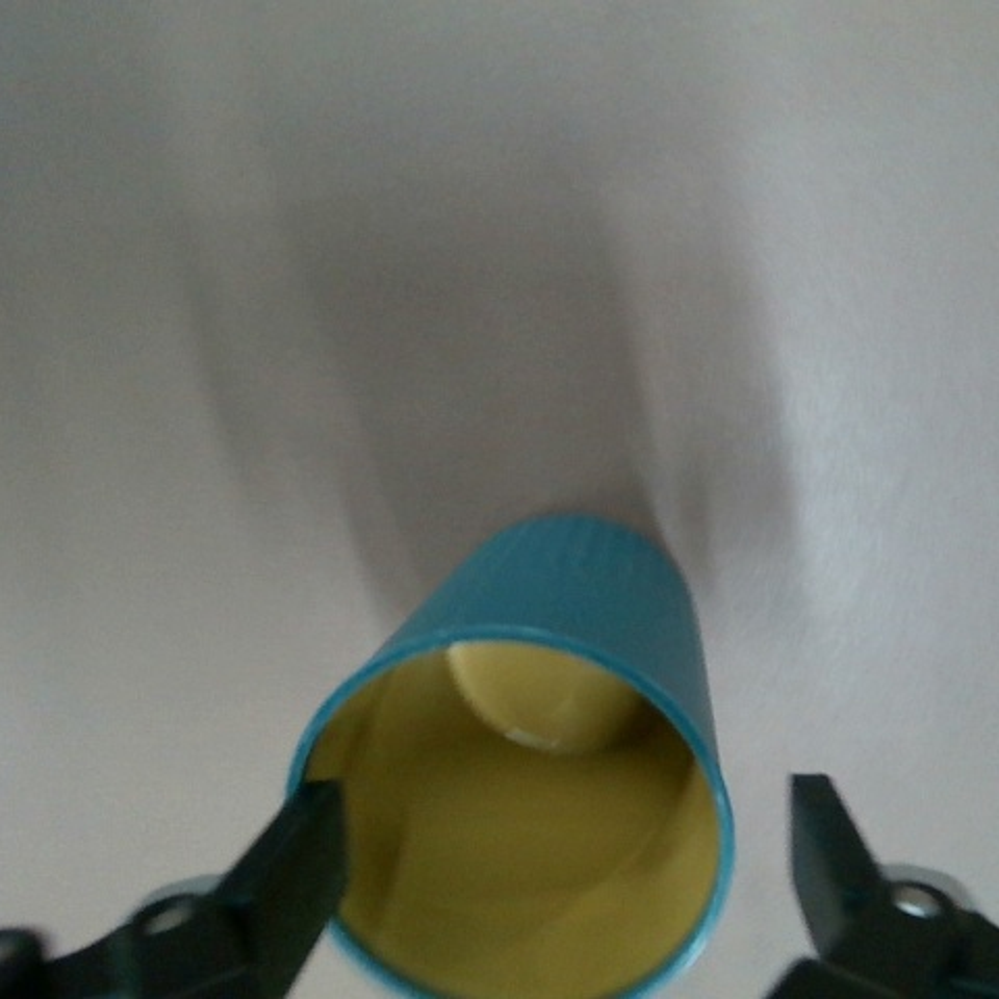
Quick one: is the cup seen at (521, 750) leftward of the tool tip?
Yep.

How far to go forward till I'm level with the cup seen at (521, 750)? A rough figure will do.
5 cm.

